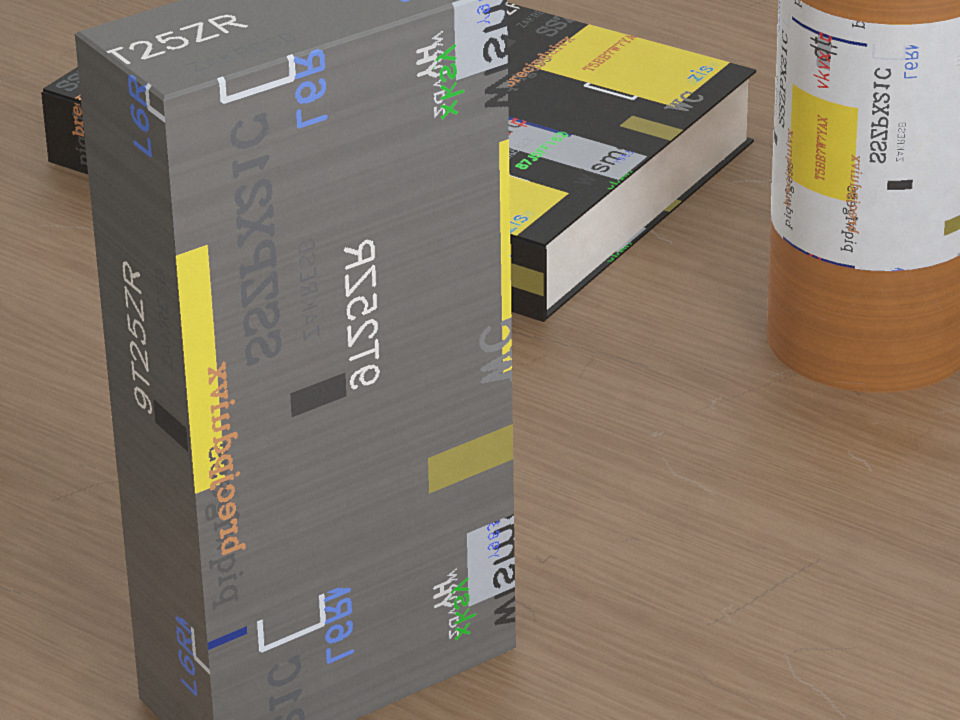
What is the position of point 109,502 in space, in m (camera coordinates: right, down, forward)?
(-0.100, 0.038, 0.842)

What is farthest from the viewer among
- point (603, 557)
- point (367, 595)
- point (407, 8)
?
point (603, 557)

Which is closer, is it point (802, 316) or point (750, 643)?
point (750, 643)

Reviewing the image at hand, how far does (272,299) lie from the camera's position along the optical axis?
2.250ft

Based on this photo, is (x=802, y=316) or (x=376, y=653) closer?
(x=376, y=653)

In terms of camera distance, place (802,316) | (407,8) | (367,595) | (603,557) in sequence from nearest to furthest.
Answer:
(407,8), (367,595), (603,557), (802,316)

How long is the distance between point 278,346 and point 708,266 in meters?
0.273

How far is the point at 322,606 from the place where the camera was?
0.737 metres

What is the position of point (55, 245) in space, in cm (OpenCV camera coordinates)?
(-13.0, -3.5, 95.7)

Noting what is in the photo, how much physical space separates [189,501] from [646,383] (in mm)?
217

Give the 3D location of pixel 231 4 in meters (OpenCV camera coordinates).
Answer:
(-0.054, -0.077, 0.680)

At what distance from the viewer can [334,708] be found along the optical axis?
75.5cm

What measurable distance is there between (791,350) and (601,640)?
0.137 m

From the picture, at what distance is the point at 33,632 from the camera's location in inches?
31.26

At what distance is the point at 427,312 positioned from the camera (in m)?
0.715

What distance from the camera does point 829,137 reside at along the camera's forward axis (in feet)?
2.764

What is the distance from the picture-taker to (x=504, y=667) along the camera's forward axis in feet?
2.554

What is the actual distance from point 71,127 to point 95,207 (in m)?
0.301

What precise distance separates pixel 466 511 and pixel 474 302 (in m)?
0.058

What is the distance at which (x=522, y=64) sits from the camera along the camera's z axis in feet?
3.268

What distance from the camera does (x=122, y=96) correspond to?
66.1cm

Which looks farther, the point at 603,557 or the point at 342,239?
the point at 603,557

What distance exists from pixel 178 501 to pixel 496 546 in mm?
92
